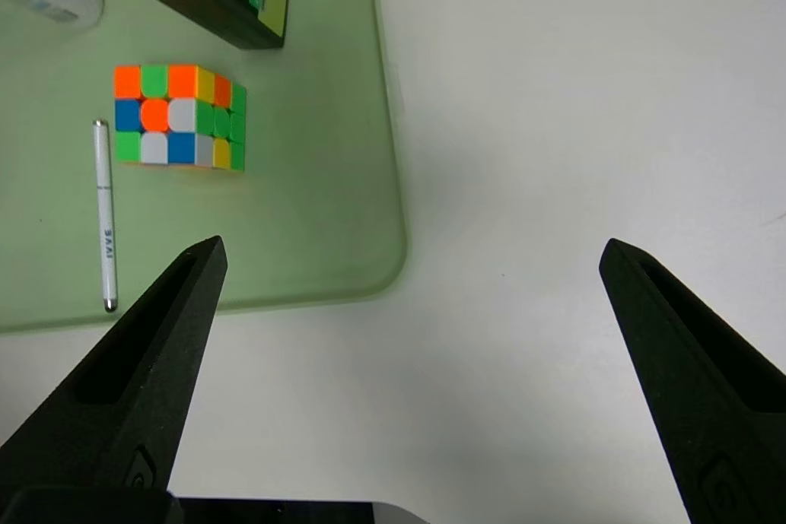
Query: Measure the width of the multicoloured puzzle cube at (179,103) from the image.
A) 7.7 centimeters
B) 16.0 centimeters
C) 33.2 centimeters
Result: A) 7.7 centimeters
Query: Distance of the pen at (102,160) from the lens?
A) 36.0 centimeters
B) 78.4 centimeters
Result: A) 36.0 centimeters
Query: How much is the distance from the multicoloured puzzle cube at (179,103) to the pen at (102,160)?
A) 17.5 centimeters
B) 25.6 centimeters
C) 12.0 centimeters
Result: C) 12.0 centimeters
